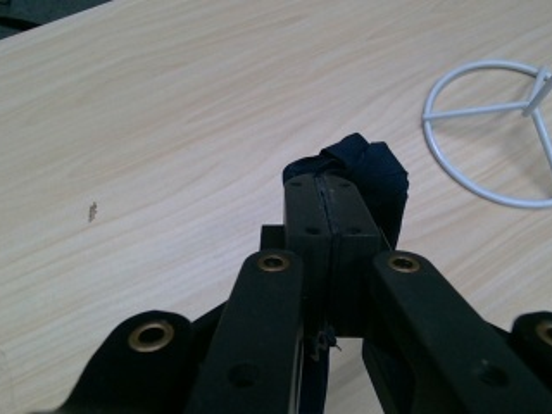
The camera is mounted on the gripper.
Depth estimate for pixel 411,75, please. 31.5 centimeters
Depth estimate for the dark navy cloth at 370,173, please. 15.1 centimeters
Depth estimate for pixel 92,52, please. 34.8 centimeters
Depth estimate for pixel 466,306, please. 6.3 centimeters
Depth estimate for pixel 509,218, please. 25.7 centimeters
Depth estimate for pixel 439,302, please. 6.5 centimeters
